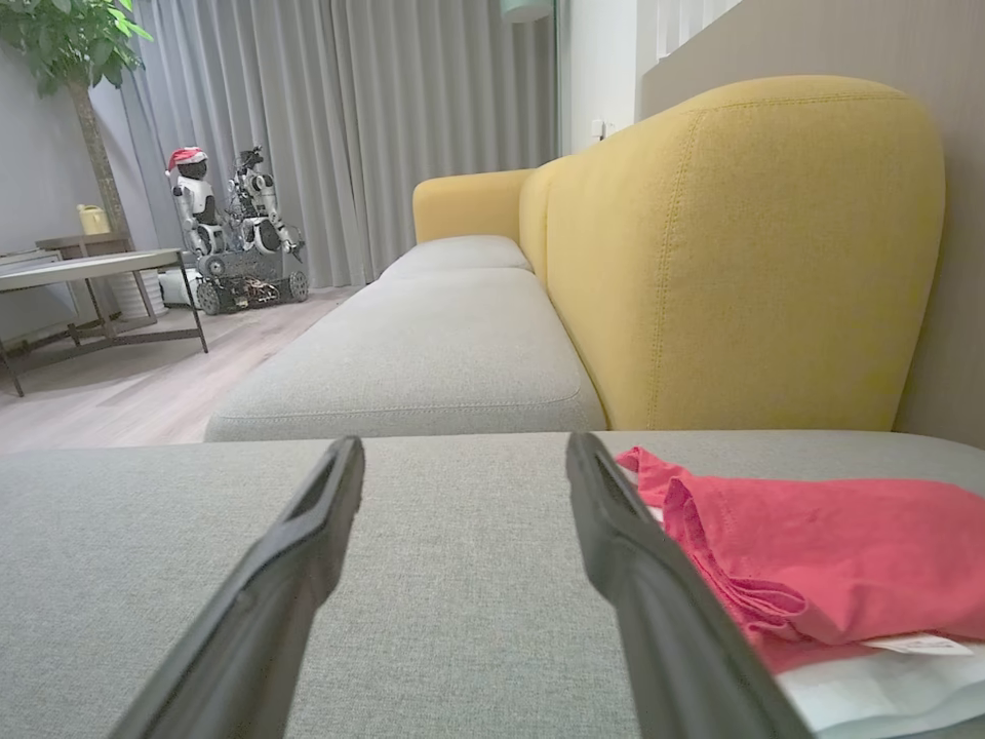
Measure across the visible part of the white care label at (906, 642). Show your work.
Physical span ≈ 4.4 cm
Opposite edges: (862, 641), (964, 645)
Span in the image = √((964 - 862)² + (645 - 641)²) = 102 px
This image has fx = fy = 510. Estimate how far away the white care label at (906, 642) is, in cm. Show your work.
Depth = focal length × physical span / span in the image = 510 × 4.4 / 102 = 22.0 cm
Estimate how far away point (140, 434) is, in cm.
150.3
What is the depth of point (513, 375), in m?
0.688
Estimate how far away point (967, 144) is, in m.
0.478
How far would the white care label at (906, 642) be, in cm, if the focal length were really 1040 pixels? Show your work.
Depth = focal length × physical span / span in the image = 1040 × 4.4 / 102 = 44.9 cm
